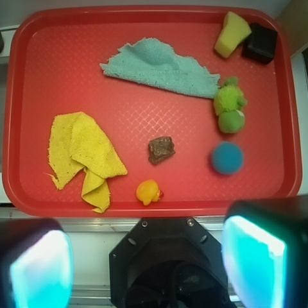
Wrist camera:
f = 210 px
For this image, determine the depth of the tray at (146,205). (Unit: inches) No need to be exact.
11 inches.
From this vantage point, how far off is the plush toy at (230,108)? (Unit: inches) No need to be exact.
11 inches.
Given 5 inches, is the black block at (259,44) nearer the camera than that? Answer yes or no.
No.
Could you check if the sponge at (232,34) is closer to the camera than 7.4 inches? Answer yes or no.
No.
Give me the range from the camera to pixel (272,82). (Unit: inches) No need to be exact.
12 inches.
